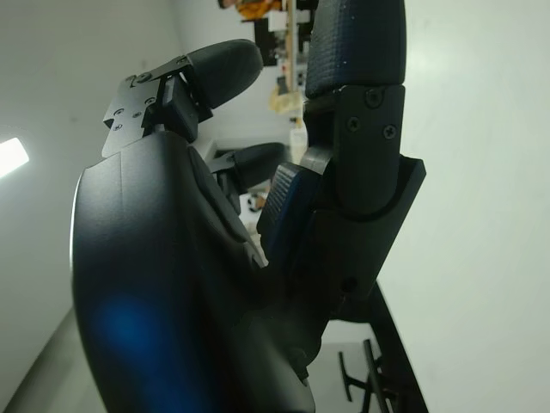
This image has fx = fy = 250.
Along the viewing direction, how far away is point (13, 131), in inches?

67.0 inches.

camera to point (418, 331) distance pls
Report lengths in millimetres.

435 millimetres.

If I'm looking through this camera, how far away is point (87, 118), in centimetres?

227.1 centimetres.

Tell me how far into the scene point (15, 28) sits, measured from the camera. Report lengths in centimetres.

165.7 centimetres.

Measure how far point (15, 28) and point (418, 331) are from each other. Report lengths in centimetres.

272.0 centimetres.

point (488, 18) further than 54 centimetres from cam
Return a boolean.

False

